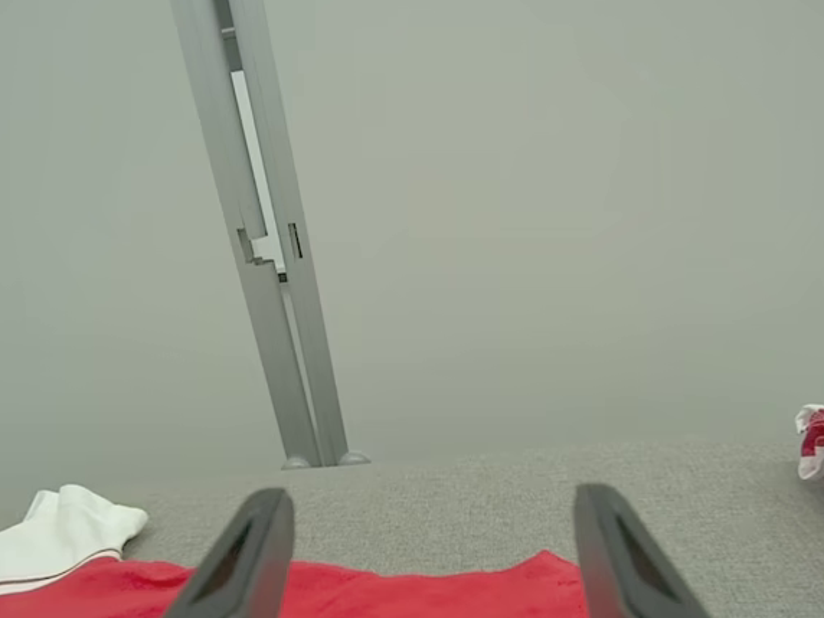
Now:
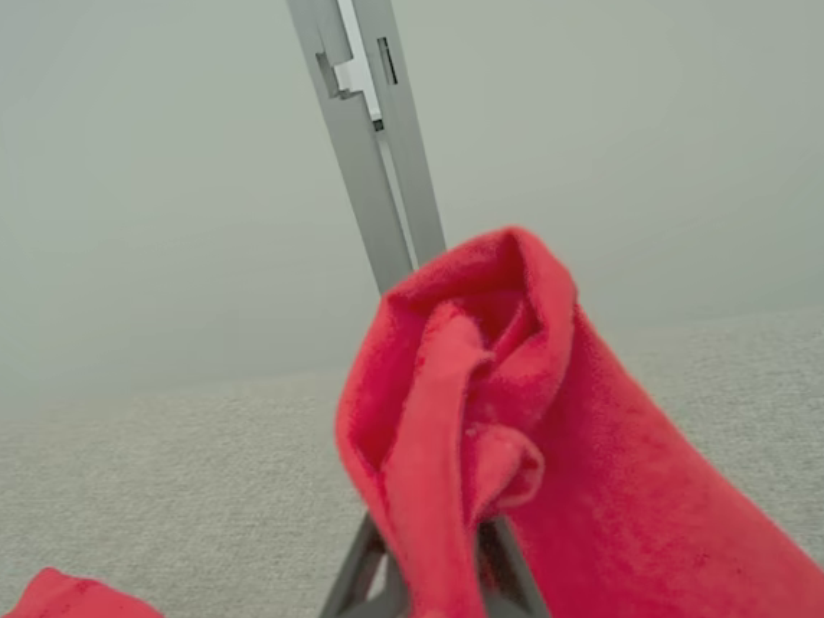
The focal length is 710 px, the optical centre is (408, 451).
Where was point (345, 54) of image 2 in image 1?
[261, 231]
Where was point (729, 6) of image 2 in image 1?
[552, 226]
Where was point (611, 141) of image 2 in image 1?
[468, 314]
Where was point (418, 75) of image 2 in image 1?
[319, 254]
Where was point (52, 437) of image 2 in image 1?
out of view
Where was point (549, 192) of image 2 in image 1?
[421, 349]
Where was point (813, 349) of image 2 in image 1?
[593, 467]
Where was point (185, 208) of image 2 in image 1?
[109, 338]
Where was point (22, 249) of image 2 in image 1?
out of view
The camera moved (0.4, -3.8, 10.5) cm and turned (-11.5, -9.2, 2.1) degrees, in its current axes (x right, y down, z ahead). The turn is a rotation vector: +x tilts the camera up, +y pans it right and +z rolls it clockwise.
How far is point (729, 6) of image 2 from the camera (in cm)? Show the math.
In image 1: (552, 226)
Lens distortion: too large to triangulate
Depth by eye: about 50.2 cm
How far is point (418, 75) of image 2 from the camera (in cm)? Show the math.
In image 1: (319, 254)
Lens distortion: small
With the camera's turn undone = (319, 254) rotated by (11.5, 9.2, -2.1) degrees = (421, 93)
Shift in y = 93 - 75 = 18 px
Pixels from centre = 93 - 451 = -358 px
Depth = (focal length * move down - pixels from centre * move ahead) / shift = (710 * (-3.8) - (-358) * 10.5) / 18 = (-2698 - (-3759)) / 18 = 1061 / 18 = 58.9 cm
